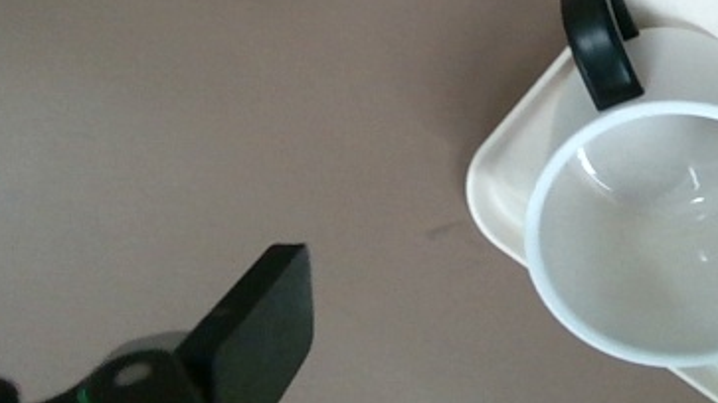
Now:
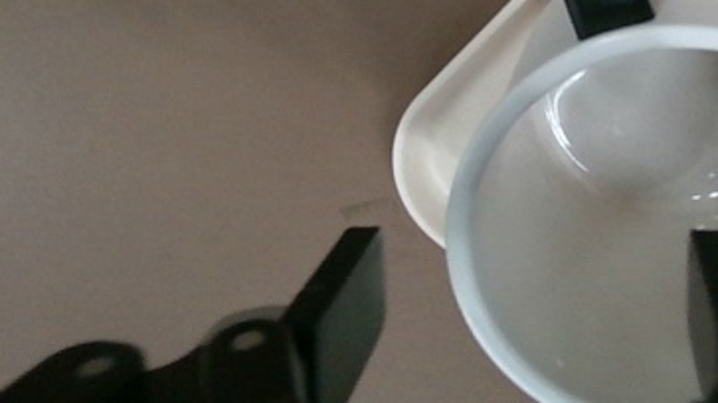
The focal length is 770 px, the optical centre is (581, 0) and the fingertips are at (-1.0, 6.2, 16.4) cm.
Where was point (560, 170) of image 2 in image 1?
[591, 192]
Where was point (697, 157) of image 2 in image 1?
[686, 171]
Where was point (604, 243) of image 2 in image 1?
[626, 241]
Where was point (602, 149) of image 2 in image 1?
[618, 172]
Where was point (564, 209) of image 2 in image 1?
[597, 219]
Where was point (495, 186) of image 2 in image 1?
[552, 212]
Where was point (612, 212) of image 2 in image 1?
[630, 217]
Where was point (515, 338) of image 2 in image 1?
[575, 308]
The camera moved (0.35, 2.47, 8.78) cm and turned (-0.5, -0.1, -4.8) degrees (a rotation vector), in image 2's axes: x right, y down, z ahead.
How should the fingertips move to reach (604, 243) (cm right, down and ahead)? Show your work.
In image 1: (626, 241)
Lens distortion: small
Without the rotation = (626, 241) rotated by (0.5, 0.1, 4.8) degrees = (607, 237)
Shift in y = 237 - 243 = -6 px, too small to triangulate
Estimated depth ≈ 21.4 cm
Right of the camera = (x - centre x) · depth / focal length = (604 - 581) · 21.4 / 770 = 0.6 cm
Down from the camera = (y - centre y) · depth / focal length = (243 - 0) · 21.4 / 770 = 6.8 cm
Offset = (right, down, depth) - fingertips = (0.6, 6.8, 21.4) - (-1.0, 6.2, 16.4) = (1.6, 0.6, 5.0) cm
Is that point where the fingertips would close? no
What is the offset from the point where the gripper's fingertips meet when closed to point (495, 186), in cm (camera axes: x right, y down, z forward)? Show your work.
In image 1: (552, 212)
Lens distortion: small
Without the rotation = (552, 212) rotated by (0.5, 0.1, 4.8) degrees = (536, 202)
Shift in x = 536 - 495 = 41 px
Pixels from centre = 536 - 581 = -45 px
Depth = (focal length · move right - pixels from centre · move ahead) / shift = (770 · 0.35 - (-45) · 8.78) / 41 = (269.5 - (-395.1)) / 41 = 664.6 / 41 = 16.2 cm
Right of the camera = (x - centre x) · depth / focal length = (495 - 581) · 16.2 / 770 = -1.8 cm
Down from the camera = (y - centre y) · depth / focal length = (186 - 0) · 16.2 / 770 = 3.9 cm
Offset = (right, down, depth) - fingertips = (-1.8, 3.9, 16.2) - (-1.0, 6.2, 16.4) = (-0.8, -2.3, -0.2) cm
Is that point where the fingertips would close? no
